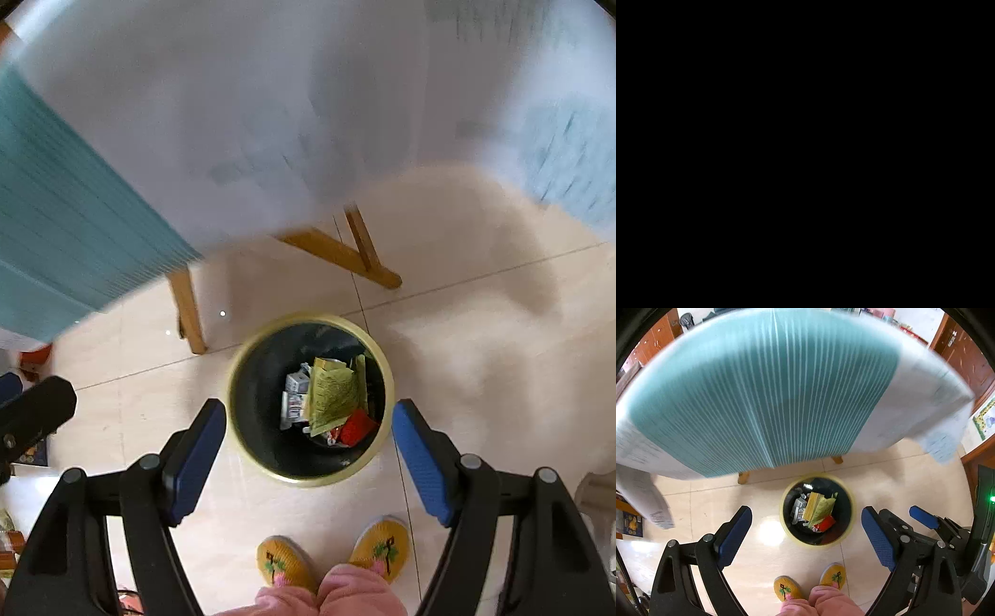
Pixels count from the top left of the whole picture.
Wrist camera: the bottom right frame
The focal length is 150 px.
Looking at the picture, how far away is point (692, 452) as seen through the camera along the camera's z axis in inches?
5.08

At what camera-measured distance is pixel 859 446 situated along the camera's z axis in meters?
0.205

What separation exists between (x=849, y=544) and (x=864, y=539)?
8.6cm

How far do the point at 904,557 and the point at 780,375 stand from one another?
12.8 centimetres

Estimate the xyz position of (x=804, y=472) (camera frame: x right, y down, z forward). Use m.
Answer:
(-0.003, 0.018, 0.713)

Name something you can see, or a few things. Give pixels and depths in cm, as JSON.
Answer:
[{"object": "yellow-rimmed bin", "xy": [783, 522], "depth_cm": 40.2}, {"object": "pale beige tiled floor", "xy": [888, 479], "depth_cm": 72.6}]

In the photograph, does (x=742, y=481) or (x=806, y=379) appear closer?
(x=806, y=379)

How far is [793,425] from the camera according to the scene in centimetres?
13.3

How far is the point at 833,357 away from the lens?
7.3cm

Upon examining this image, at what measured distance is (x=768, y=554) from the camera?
571mm

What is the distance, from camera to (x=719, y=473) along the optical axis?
8.01 inches

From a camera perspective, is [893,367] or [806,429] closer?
[893,367]

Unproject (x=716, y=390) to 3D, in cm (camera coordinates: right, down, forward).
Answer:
(-6.1, -5.3, 7.6)

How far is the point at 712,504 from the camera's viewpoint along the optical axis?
0.622 meters

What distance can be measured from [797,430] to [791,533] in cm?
33.9

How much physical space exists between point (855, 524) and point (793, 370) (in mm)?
701

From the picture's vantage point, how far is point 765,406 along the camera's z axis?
0.104 m
